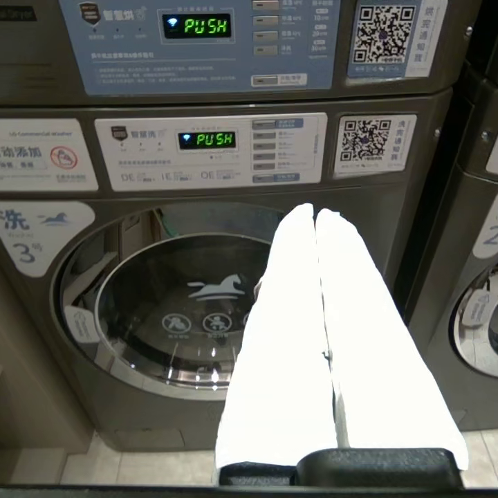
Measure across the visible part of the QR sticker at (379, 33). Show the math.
Physical span ≈ 6.1 cm
Edges: (356, 32), (409, 36)
Span in the image = √((409 - 356)² + (36 - 32)²) = 53 px
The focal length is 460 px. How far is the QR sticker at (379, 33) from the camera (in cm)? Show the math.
Depth = focal length × physical span / span in the image = 460 × 6.1 / 53 = 52.9 cm
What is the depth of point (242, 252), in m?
0.735
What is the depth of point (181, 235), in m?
0.690
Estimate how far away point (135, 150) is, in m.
0.562
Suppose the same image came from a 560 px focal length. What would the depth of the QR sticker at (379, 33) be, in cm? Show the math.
Depth = focal length × physical span / span in the image = 560 × 6.1 / 53 = 64.5 cm
